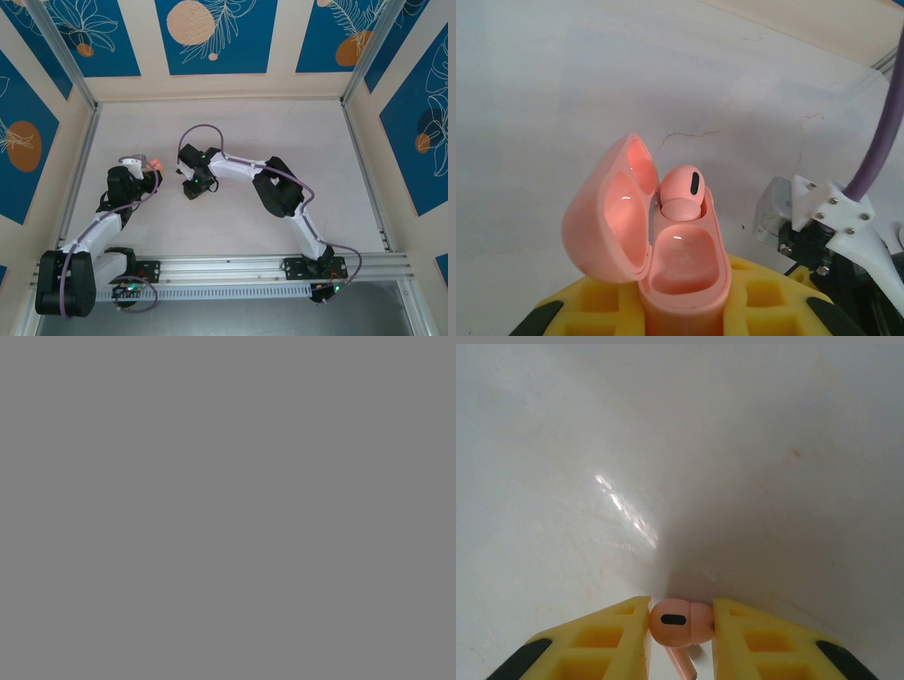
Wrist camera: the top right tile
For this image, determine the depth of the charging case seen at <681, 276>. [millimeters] 68 millimeters
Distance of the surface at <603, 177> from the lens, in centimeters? 6.5 centimeters
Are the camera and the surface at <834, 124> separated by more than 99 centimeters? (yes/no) No
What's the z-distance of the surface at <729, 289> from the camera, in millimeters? 63 millimeters
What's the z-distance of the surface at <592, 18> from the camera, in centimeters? 31.4 centimeters
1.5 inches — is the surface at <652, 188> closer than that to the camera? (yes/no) No
